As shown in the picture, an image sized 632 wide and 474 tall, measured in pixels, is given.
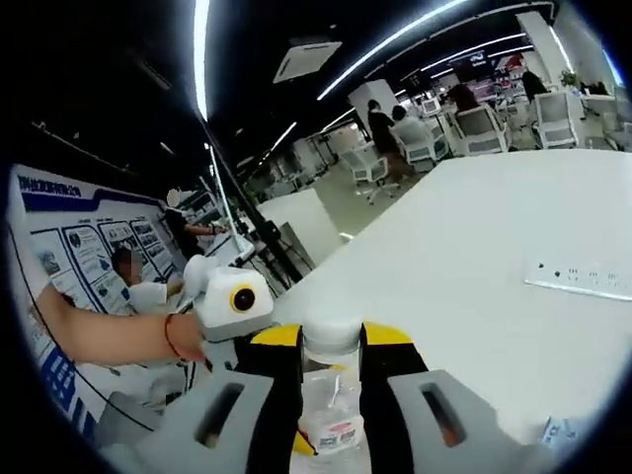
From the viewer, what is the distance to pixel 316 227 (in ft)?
6.59

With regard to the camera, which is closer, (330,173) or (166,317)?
(166,317)

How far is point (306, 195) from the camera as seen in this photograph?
6.435 feet

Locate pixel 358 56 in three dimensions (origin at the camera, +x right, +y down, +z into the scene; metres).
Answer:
(0.691, -3.789, 3.364)

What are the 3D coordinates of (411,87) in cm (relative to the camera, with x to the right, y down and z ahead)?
(138.8, -235.6, 265.8)

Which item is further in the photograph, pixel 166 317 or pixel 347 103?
pixel 347 103

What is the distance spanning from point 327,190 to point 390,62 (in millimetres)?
4002

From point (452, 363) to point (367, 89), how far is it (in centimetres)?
582.9

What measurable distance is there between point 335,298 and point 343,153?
3.00 m

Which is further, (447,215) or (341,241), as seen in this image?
(341,241)

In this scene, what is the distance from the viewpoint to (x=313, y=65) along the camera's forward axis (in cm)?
268.0

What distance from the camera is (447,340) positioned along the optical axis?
20.0cm

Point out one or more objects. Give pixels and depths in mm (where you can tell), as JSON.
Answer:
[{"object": "cap", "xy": [331, 334], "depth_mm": 96}, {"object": "power strip", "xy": [583, 279]}, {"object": "bottle", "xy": [331, 430]}]

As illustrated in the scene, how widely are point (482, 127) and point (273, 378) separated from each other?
227.9cm

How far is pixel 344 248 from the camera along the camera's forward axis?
56.9 cm

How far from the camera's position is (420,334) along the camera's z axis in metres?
0.23

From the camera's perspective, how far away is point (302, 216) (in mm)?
1942

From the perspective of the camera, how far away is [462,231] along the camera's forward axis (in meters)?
0.36
